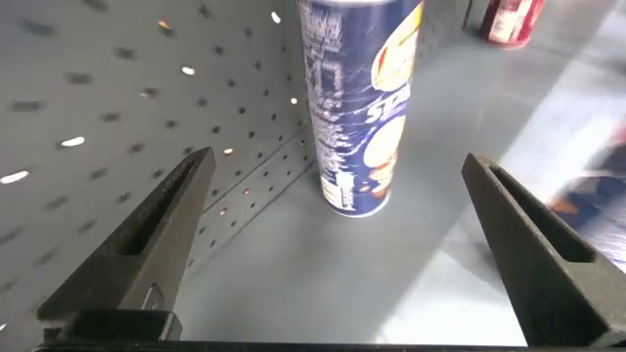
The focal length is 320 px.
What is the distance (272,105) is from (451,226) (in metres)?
0.19

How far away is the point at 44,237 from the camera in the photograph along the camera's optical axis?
18.0 centimetres

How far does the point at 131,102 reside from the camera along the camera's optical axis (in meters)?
0.18

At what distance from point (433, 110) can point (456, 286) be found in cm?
21.9

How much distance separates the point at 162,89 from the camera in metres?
0.19

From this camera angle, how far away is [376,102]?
0.684ft

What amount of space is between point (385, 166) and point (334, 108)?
79 mm

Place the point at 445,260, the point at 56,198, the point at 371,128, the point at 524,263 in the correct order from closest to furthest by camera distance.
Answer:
the point at 524,263 < the point at 56,198 < the point at 371,128 < the point at 445,260

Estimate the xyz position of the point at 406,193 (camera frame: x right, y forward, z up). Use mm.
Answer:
(94, 318, -14)

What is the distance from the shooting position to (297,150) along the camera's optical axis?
1.050 ft

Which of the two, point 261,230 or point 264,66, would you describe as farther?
point 261,230

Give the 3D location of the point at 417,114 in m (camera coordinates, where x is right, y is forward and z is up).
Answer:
(0.128, 0.388, 0.078)

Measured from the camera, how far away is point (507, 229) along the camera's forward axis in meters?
0.10

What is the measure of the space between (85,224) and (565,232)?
235 millimetres

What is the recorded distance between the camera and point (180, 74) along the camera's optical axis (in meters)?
0.19

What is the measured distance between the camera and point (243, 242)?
0.984 ft

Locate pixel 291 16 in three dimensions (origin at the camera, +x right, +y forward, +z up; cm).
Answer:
(-1.5, 23.3, 11.9)

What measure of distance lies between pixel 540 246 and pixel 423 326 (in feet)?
0.61

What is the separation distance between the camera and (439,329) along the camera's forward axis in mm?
238

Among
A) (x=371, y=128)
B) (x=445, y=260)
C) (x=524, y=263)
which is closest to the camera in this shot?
(x=524, y=263)

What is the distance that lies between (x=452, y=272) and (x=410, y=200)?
7.7 centimetres

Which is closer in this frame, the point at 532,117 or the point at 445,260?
the point at 445,260
